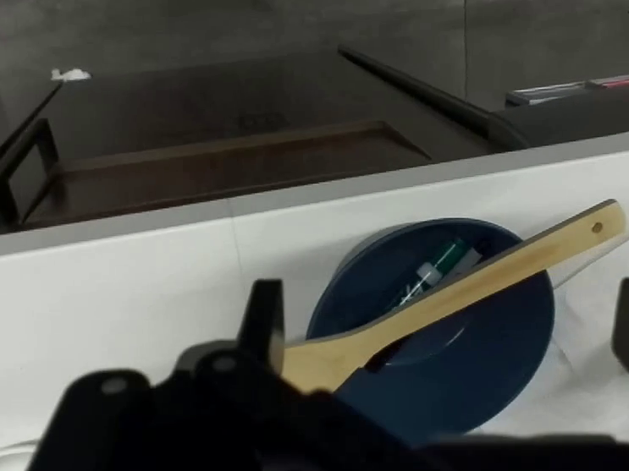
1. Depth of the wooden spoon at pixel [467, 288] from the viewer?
about 38.7 centimetres
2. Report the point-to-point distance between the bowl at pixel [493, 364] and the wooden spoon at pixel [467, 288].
about 10.3 centimetres
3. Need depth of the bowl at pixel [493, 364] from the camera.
about 46.0 centimetres
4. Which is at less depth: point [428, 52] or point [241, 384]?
point [241, 384]
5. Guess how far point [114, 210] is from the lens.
about 51.2 centimetres
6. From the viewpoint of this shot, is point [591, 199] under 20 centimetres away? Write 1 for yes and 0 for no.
0
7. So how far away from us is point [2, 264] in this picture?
about 40.0 centimetres
